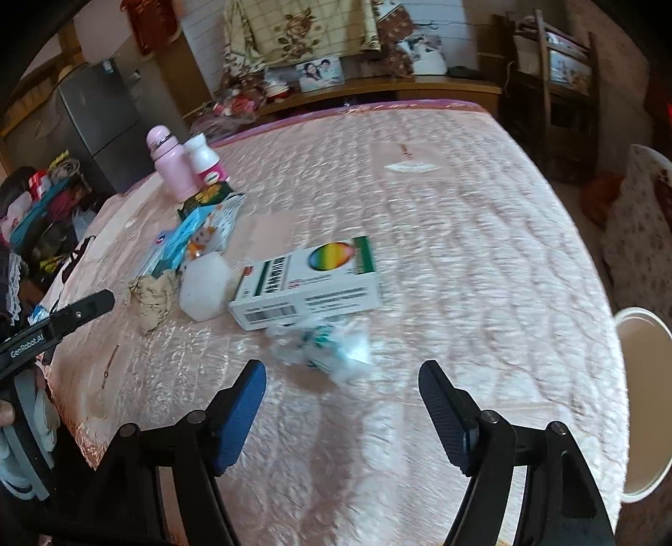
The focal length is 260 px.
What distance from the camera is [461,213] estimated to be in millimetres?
219

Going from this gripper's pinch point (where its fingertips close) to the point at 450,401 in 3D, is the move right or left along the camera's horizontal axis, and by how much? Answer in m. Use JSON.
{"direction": "right", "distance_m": 0.038}

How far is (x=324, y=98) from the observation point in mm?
1037

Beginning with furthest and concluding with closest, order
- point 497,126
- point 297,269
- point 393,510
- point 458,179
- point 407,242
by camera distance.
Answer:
point 497,126 → point 458,179 → point 407,242 → point 297,269 → point 393,510

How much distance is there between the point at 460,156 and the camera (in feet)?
0.940

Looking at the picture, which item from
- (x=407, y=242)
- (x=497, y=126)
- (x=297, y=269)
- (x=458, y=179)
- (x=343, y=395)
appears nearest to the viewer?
(x=343, y=395)

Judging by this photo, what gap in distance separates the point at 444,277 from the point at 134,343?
321 millimetres

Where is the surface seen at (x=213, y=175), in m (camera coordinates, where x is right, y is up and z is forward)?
(-0.211, 0.206, 0.364)

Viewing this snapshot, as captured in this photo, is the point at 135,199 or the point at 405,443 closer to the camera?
the point at 405,443

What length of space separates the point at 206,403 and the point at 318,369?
9.3 centimetres

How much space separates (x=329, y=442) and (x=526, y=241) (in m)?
0.225

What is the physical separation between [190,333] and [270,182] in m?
0.244

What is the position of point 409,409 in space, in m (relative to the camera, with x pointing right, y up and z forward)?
(0.041, -0.065, 0.137)

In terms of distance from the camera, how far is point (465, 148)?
0.299 meters

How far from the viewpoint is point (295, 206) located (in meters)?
0.286

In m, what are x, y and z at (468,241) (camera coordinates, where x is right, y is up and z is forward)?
(0.111, 0.048, 0.198)

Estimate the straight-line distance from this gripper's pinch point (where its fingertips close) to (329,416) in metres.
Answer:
0.039

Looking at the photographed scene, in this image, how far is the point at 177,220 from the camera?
0.369 m

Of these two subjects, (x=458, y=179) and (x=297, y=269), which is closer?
(x=297, y=269)

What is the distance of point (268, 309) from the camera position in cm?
17.3

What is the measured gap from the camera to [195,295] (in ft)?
0.648

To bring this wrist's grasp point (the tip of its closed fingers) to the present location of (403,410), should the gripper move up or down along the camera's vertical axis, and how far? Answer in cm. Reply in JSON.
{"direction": "down", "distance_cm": 2.8}

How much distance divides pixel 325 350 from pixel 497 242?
0.560 feet

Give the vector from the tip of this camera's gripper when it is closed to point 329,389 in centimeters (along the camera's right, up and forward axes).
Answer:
(-0.6, -2.1, 2.6)

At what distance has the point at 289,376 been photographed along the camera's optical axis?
167 mm

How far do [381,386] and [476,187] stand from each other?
0.773 ft

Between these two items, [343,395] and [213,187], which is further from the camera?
[213,187]
